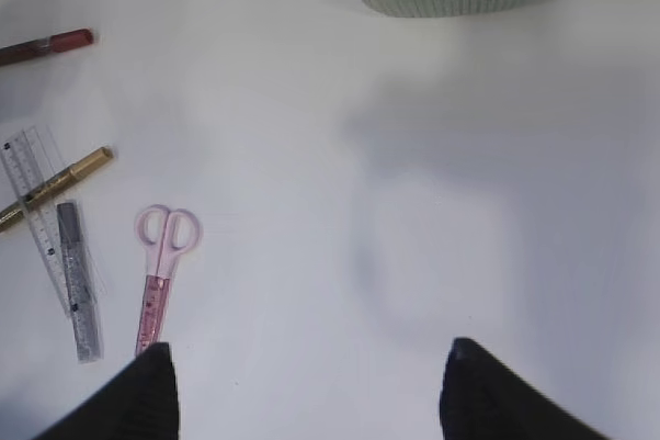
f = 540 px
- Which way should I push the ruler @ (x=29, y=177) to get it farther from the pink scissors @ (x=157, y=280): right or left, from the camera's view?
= left
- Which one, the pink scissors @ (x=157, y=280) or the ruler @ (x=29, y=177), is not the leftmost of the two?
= the pink scissors
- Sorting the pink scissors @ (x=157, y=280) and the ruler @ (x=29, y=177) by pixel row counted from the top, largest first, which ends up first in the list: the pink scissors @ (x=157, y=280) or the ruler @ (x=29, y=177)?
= the pink scissors
